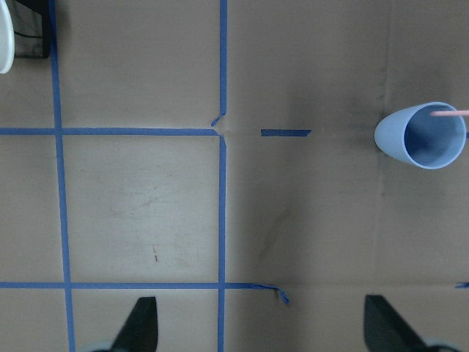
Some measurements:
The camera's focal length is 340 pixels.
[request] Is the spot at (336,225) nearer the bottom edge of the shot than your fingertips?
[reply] Nope.
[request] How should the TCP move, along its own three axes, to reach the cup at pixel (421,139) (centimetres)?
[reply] 24.7 cm right / 7.7 cm up / 32.4 cm forward.
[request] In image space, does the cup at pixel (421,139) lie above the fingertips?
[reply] Yep.
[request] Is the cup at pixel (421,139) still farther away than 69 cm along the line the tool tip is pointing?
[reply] Nope.
